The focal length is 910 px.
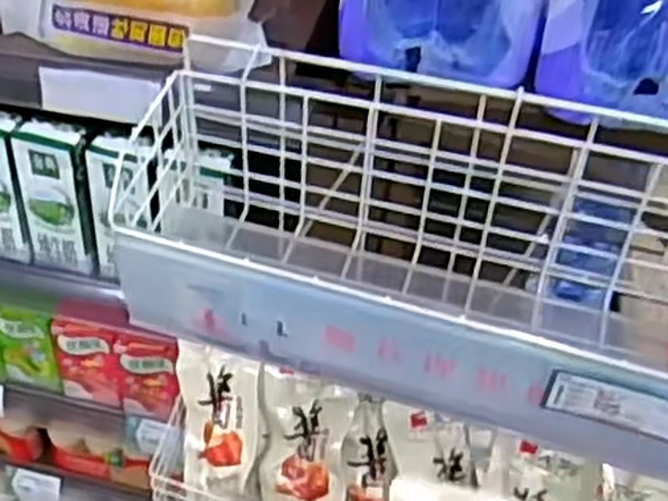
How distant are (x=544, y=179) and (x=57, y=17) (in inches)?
14.48

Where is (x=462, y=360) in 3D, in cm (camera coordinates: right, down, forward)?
(6.4, 5.5, 47.3)

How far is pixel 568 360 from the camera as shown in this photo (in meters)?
0.448

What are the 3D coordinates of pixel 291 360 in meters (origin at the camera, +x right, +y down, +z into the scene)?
(-0.024, 0.061, 0.513)

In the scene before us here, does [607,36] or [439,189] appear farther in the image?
[439,189]

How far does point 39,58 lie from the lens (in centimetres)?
69.4

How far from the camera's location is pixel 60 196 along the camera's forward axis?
72.5cm

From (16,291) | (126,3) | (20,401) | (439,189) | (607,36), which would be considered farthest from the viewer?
(20,401)

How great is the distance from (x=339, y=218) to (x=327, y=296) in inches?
4.42

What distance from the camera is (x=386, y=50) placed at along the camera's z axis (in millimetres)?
518

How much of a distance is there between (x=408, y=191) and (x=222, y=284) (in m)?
0.134

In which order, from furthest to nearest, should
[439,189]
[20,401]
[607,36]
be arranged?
[20,401] → [439,189] → [607,36]

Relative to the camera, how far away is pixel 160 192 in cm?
68.4

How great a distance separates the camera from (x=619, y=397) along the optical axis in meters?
0.452

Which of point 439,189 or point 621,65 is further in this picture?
point 439,189

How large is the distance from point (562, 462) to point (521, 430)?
0.164 metres

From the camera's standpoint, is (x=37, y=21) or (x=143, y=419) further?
(x=143, y=419)

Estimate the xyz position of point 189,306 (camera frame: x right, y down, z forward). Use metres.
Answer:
(-0.081, 0.031, 0.506)

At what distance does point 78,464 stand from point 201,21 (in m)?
0.572

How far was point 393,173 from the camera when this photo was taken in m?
0.549

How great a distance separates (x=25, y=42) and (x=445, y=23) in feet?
1.161

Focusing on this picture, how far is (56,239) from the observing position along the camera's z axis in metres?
0.754

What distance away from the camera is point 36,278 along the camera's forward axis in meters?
0.795
